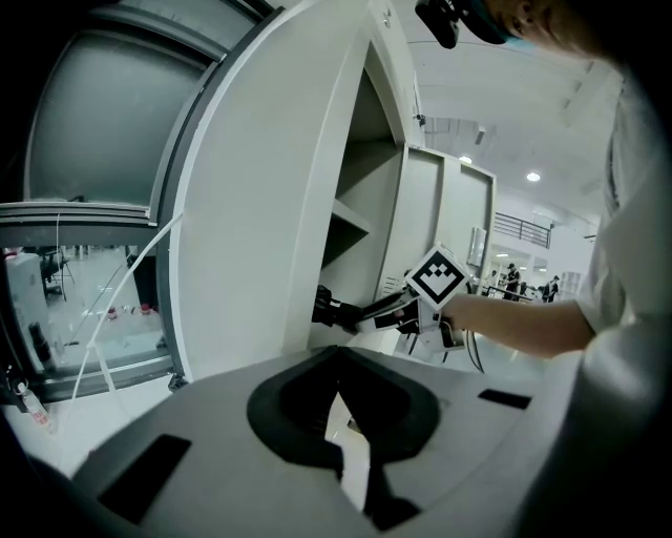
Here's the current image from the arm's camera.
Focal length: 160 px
1 m — is the spot at pixel (459, 153) closer than that to the camera?
A) Yes
B) No
B)
what is distance of the spot at pixel (315, 232) to the camera
A) 0.048 m
B) 0.104 m
C) 0.022 m
B)
Find the distance between the spot at pixel (426, 369) and the camera.
A) 0.066 m
B) 0.267 m
C) 0.133 m
D) 0.033 m
A)
Which is nearer to us in this shot, the spot at pixel (374, 240) or the spot at pixel (470, 319)?
A) the spot at pixel (470, 319)
B) the spot at pixel (374, 240)
A)
Quick one: depth of the spot at pixel (446, 187)?
A) 0.567 m
B) 0.078 m
C) 0.151 m
D) 0.292 m
D)
From where this photo was taken, how far away is the spot at pixel (420, 287)?
A) 0.795 m
B) 0.096 m
C) 0.394 m
D) 0.195 m
D)
need distance the spot at pixel (374, 240) to the spot at pixel (315, 232)
A) 0.541 m
B) 0.278 m
B)
